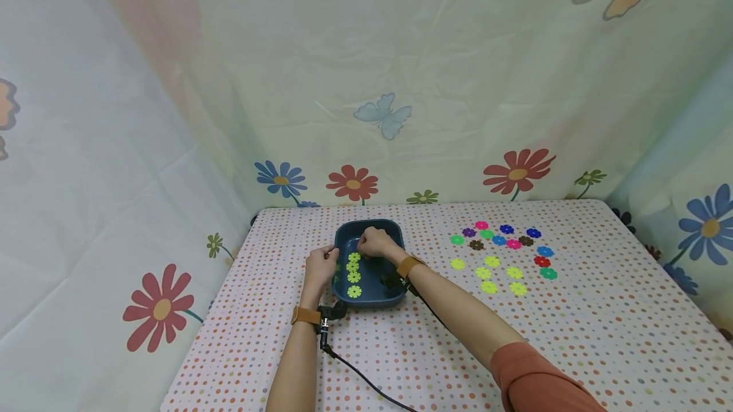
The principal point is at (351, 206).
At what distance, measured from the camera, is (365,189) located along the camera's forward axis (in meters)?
0.80

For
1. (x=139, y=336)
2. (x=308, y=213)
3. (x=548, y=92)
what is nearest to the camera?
(x=139, y=336)

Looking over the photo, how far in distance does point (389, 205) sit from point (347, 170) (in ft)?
0.64

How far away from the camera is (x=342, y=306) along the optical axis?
552 mm

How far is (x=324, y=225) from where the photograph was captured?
2.695 feet

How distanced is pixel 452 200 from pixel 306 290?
0.51 metres

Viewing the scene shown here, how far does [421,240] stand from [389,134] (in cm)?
31.4

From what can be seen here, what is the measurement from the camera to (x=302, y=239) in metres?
0.79

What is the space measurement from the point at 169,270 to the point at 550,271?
818 millimetres

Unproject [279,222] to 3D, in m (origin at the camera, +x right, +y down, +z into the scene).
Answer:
(-0.228, 0.055, 0.861)

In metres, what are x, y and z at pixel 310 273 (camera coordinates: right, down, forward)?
(-0.085, 0.151, 0.560)

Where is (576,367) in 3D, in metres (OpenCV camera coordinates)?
(0.385, 0.307, 0.467)

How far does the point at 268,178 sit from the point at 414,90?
48.1cm

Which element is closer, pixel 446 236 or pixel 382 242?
pixel 382 242

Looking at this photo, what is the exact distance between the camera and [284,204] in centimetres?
90.2

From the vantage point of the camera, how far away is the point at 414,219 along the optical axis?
2.558 ft

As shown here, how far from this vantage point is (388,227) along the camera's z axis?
71.1cm

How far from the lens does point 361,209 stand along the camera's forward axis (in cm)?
85.2

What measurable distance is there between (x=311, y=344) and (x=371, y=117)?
516 millimetres

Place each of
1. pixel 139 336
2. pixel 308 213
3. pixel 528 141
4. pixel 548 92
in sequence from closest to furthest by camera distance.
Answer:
pixel 139 336 → pixel 548 92 → pixel 528 141 → pixel 308 213

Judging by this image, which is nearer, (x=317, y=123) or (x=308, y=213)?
(x=317, y=123)

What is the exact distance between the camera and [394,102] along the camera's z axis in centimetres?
57.2

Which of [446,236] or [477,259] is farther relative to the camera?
[446,236]
